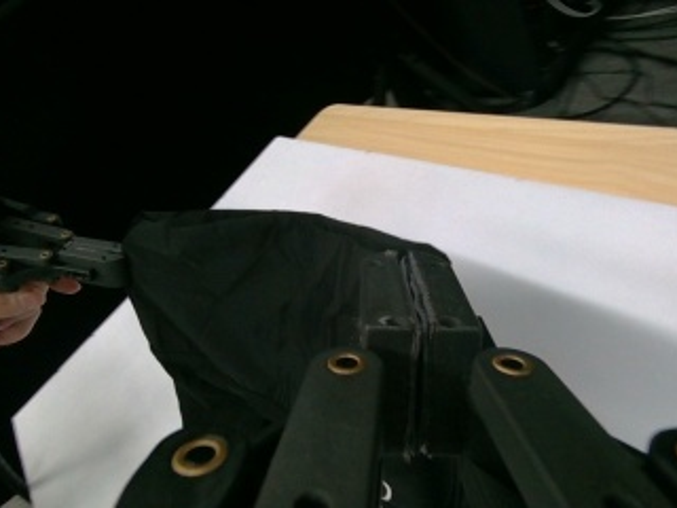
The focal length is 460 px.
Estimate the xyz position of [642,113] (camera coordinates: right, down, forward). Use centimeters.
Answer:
(80.8, -37.5, 118.8)

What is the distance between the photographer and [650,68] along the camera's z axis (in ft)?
4.11

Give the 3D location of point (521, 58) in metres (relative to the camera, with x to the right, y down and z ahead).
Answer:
(0.520, -0.556, 1.282)

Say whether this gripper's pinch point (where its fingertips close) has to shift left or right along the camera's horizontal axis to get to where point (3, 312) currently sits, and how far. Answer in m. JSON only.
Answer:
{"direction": "left", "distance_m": 0.235}

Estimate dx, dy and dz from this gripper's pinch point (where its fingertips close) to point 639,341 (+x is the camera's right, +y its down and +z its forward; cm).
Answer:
(16.3, 4.5, 14.9)

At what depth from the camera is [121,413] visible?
47.8 cm

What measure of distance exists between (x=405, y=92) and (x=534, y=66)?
1.264ft

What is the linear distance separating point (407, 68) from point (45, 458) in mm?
1325

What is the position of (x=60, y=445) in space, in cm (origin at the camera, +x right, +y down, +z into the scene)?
(-29.8, 20.6, 50.1)

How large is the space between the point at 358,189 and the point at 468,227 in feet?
0.50

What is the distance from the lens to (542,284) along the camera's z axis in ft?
1.03

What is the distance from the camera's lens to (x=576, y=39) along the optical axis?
1.37 meters

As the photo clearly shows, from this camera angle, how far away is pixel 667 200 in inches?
12.40

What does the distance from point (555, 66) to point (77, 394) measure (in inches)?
57.02

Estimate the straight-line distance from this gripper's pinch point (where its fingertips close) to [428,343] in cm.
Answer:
3.7

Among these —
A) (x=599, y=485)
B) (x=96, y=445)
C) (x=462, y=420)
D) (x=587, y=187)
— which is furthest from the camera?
(x=96, y=445)

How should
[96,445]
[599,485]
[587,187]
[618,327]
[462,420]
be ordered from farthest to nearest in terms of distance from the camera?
[96,445] > [587,187] > [618,327] > [462,420] > [599,485]

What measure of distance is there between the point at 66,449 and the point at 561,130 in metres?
0.59

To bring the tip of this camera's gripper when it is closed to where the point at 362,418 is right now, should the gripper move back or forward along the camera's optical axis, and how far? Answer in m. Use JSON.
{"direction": "back", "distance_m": 0.053}

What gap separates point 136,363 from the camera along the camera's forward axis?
1.708 ft

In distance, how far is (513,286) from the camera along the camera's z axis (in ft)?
1.07

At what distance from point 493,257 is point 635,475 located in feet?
1.04

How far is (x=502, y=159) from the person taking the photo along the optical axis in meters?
0.43

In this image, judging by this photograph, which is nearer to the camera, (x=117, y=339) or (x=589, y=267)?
(x=589, y=267)

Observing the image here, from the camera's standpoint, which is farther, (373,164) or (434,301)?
(373,164)

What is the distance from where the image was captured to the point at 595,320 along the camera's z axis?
282 mm

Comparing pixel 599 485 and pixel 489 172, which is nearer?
pixel 599 485
